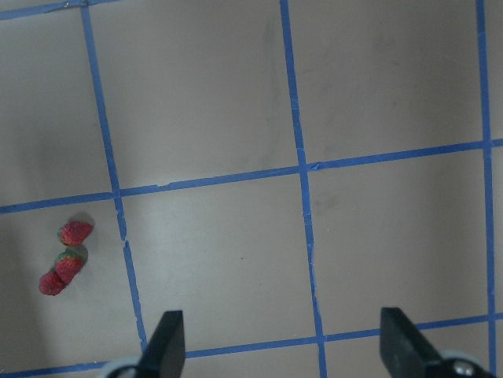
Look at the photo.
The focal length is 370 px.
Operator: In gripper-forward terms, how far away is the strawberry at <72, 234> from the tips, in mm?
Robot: 290 millimetres.
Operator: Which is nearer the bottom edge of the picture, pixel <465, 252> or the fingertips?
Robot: The fingertips.
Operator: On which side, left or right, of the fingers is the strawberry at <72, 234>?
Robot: Left.
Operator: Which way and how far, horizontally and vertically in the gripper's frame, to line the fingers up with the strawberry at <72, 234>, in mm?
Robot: Left 240 millimetres / down 27 millimetres.
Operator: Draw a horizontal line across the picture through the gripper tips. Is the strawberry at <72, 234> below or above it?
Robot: Above.
